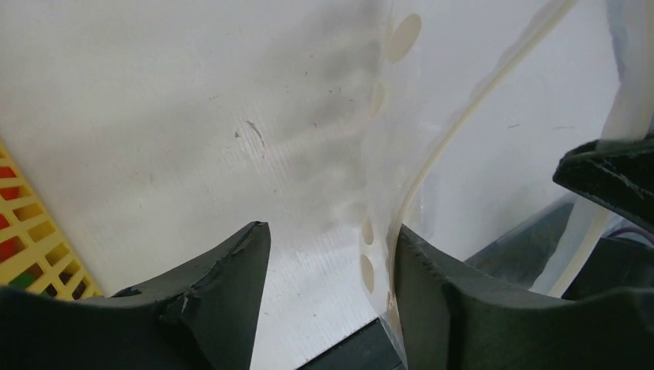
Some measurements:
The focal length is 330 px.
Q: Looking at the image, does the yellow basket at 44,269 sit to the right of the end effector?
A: Nope
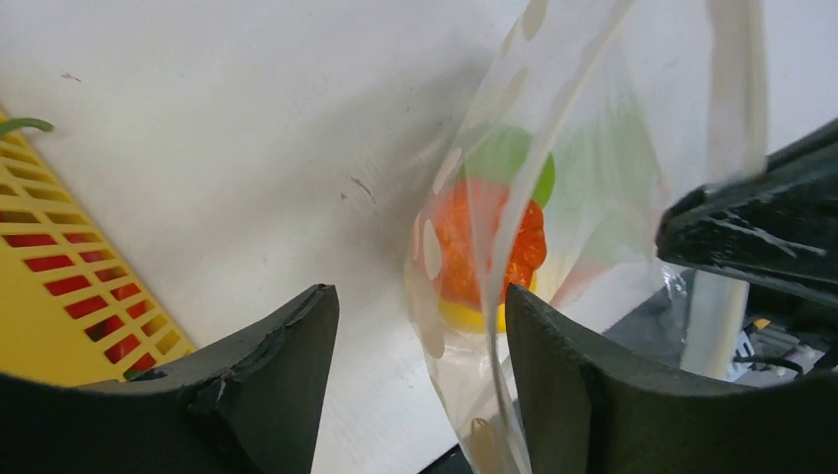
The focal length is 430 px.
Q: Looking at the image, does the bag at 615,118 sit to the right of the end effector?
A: Yep
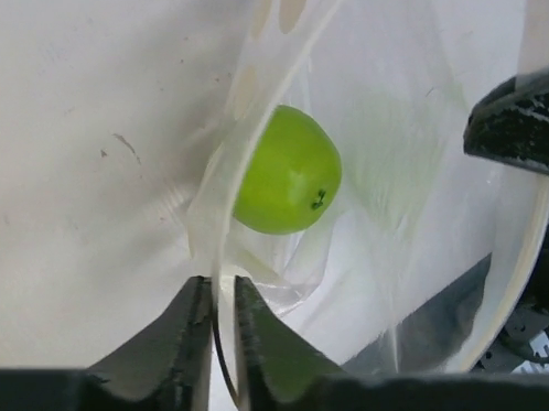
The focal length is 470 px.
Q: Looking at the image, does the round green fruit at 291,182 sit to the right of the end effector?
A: Yep
